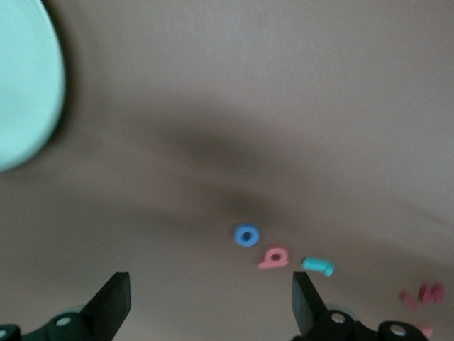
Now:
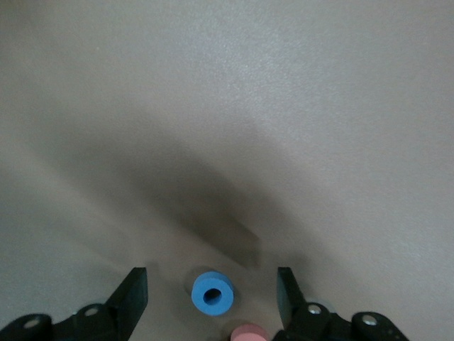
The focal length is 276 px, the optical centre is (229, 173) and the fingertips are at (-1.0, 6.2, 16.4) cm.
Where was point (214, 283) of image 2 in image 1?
[247, 229]
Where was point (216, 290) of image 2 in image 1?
[248, 232]
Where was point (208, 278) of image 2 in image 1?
[243, 227]
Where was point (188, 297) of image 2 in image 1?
[230, 240]
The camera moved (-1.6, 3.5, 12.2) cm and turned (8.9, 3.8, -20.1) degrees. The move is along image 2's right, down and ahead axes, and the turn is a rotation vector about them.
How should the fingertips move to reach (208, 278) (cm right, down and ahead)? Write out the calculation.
Same point in image 1: (243, 227)
Lens distortion: small, but the parallax is too slight for a reliable depth
Depth by eye ≈ 16.1 cm
Right of the camera = (x − centre x) × depth / focal length = (208 − 229) × 16.1 / 276 = -1.2 cm
Down from the camera = (y − centre y) × depth / focal length = (278 − 173) × 16.1 / 276 = 6.1 cm
Offset = (right, down, depth) − fingertips = (-1.2, 6.1, 16.1) − (-1.0, 6.2, 16.4) = (-0.2, -0.1, -0.3) cm
Between the fingers? yes
